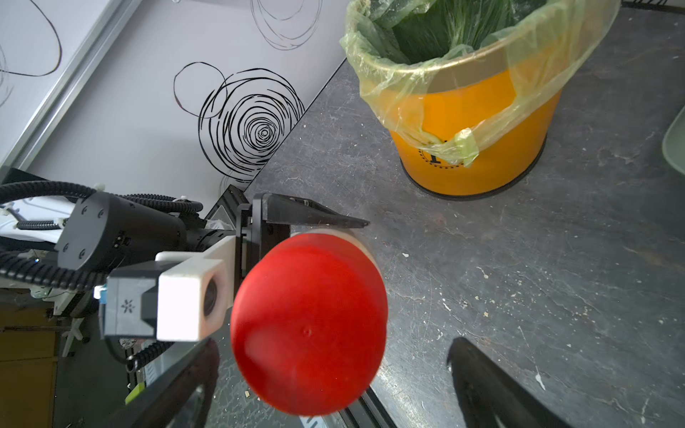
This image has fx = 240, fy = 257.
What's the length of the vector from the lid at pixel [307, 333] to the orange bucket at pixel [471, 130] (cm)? 24.1 cm.
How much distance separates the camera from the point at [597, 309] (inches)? 11.6 in.
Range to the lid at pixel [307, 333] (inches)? 3.6 in.
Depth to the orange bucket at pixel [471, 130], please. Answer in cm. 24.0 cm.
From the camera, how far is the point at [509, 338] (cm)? 32.5 cm.
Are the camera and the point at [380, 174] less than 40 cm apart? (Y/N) N.
